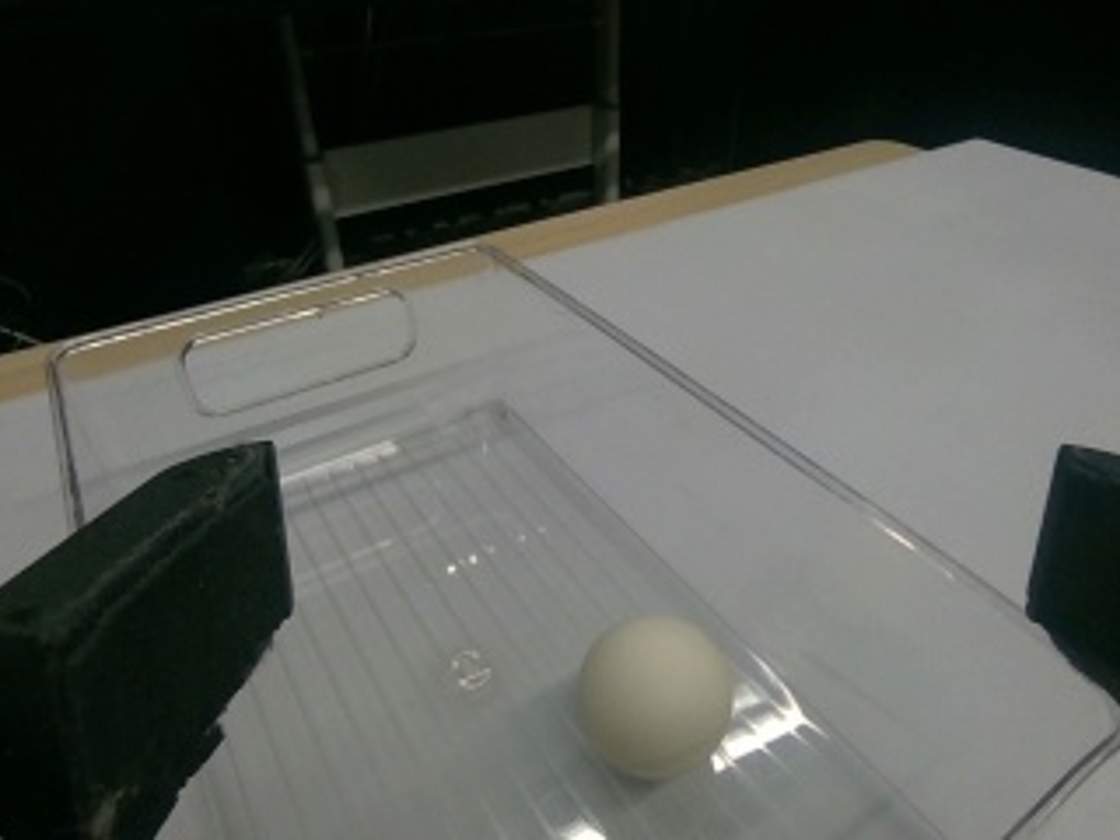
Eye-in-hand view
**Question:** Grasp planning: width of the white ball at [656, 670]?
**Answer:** It's about 38 millimetres across.

